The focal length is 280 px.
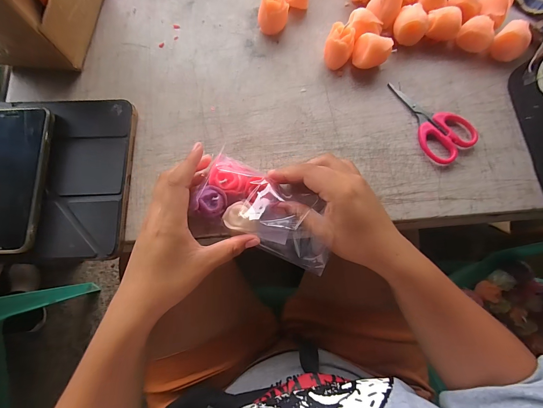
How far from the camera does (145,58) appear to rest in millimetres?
354

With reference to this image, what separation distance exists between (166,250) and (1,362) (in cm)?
67.1

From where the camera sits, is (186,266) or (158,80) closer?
(186,266)

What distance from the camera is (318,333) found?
427mm

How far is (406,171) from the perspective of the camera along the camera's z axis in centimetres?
31.2

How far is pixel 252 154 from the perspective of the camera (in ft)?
1.048

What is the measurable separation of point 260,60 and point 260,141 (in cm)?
11.1

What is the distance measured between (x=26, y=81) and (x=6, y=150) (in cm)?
11.8

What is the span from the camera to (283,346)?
17.27 inches

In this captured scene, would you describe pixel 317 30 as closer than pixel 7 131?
No

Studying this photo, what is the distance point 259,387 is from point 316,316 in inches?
5.20

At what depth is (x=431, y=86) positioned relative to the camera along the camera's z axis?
0.338 metres

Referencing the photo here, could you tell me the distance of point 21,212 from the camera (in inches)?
11.07

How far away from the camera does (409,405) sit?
0.232 meters

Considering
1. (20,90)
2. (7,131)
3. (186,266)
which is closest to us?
(186,266)

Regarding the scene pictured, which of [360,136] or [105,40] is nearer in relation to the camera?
[360,136]

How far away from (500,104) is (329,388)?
0.369 metres

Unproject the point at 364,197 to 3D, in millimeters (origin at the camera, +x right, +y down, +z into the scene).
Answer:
(81, -6, 243)

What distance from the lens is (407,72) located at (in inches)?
13.53

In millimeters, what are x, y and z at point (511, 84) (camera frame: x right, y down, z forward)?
(284, -141, 331)

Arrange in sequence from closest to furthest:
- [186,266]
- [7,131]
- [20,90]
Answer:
1. [186,266]
2. [7,131]
3. [20,90]

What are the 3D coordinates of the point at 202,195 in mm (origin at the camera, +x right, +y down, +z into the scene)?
(-65, -8, 265)

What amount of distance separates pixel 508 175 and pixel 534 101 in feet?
0.271
